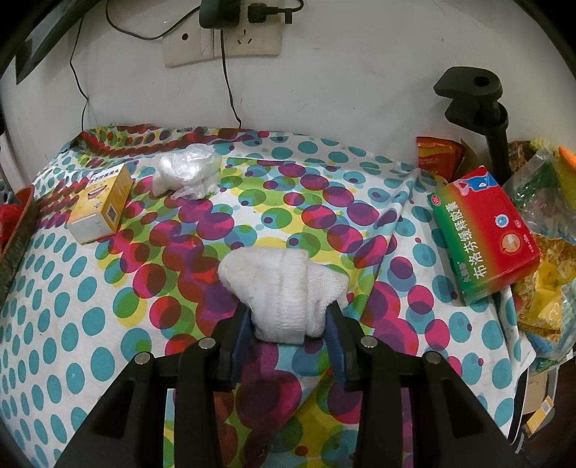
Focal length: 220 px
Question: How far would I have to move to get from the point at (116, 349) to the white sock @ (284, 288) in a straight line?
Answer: 11.8 cm

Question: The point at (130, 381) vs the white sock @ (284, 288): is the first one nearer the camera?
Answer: yep

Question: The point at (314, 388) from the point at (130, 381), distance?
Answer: 7.9 cm

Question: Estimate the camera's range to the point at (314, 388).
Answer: 8.9 cm

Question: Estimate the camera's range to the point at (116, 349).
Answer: 9.9 cm

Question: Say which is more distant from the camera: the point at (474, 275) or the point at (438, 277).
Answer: the point at (438, 277)

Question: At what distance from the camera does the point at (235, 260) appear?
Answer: 11.4 cm

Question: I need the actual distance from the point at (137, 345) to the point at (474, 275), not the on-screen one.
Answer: 22.6 cm

